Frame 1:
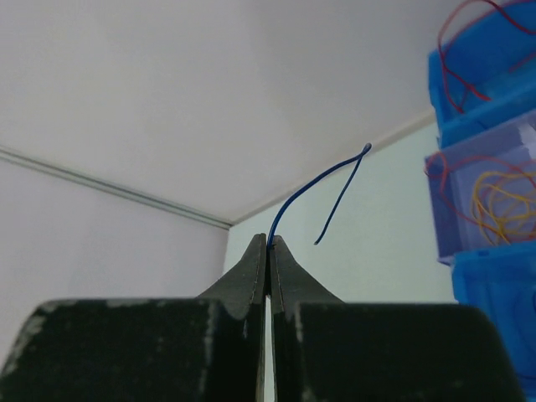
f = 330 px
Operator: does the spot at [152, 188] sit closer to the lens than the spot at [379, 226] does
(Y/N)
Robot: N.
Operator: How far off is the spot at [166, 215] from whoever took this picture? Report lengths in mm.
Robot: 1108 millimetres.
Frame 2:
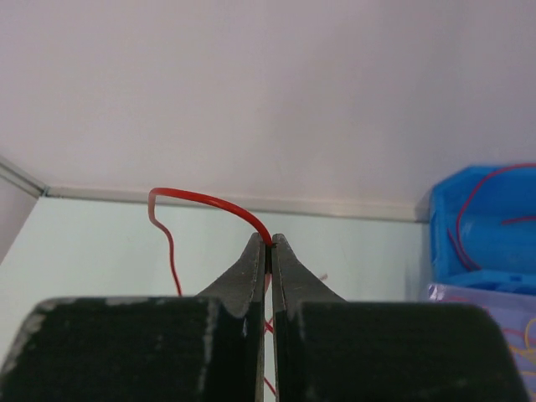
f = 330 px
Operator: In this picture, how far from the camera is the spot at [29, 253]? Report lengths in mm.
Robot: 662 millimetres.
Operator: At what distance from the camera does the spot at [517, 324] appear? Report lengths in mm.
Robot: 417 millimetres.
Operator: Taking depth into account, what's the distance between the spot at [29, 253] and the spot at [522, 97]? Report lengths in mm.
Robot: 847 millimetres.
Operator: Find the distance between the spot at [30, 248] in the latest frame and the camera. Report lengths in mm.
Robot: 667 millimetres.
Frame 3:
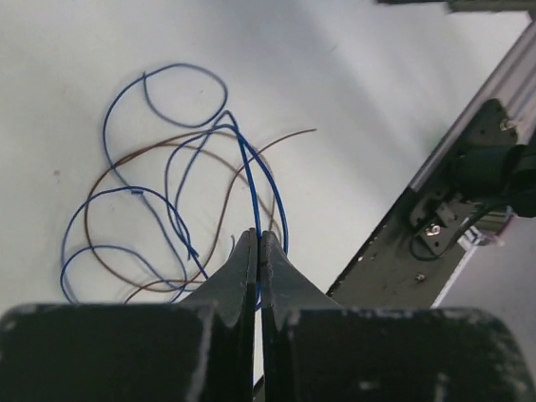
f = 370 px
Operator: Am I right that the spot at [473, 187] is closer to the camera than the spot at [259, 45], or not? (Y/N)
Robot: N.
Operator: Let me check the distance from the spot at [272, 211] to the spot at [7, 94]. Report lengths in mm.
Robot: 220 millimetres.
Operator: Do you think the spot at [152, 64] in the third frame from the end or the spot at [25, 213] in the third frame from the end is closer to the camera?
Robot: The spot at [152, 64] in the third frame from the end.
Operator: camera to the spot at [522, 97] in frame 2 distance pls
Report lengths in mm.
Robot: 326 millimetres.
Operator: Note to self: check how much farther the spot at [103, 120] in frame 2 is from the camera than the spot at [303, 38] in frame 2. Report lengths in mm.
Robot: 170 millimetres.
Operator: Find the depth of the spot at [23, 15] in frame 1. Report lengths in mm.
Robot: 500 millimetres.
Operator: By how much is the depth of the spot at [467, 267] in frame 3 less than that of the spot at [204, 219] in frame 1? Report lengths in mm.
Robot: 712 millimetres.
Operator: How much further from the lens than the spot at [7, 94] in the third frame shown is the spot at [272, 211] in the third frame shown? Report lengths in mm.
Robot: 92 millimetres.
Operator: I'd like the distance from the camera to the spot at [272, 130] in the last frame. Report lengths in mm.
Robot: 333 millimetres.
